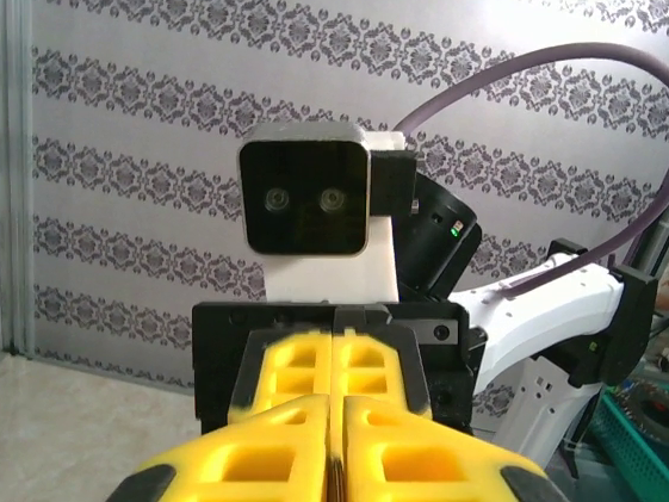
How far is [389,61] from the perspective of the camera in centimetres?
67.3

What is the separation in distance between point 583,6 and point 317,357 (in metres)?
0.709

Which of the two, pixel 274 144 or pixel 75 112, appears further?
pixel 75 112

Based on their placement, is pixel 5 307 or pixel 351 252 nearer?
pixel 351 252

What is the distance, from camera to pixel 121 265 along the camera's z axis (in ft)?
2.673

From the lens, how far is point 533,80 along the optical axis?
670 millimetres

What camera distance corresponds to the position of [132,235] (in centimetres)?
79.4

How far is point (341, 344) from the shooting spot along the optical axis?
141 mm

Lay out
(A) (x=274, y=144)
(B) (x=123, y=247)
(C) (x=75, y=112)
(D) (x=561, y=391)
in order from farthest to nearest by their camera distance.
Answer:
(B) (x=123, y=247) → (C) (x=75, y=112) → (D) (x=561, y=391) → (A) (x=274, y=144)

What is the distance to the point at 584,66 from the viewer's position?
65.9cm

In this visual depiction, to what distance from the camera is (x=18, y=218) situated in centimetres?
77.6

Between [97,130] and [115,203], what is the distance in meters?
0.119

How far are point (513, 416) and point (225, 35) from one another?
62.8cm

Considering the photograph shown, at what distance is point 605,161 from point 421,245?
0.610 meters

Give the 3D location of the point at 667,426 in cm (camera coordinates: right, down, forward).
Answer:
(61.3, 32.3, 85.7)

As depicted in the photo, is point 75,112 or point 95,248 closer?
point 75,112

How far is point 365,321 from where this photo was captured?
0.504ft

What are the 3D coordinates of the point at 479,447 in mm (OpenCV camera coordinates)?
(22, 29, 70)

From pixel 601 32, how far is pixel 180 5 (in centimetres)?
59.5

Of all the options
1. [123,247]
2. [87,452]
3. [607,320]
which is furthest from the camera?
[123,247]

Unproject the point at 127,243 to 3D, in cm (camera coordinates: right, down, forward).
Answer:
(-35.5, -1.2, 80.0)

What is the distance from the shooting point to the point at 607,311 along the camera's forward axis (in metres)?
0.410

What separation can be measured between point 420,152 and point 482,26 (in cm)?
19.2
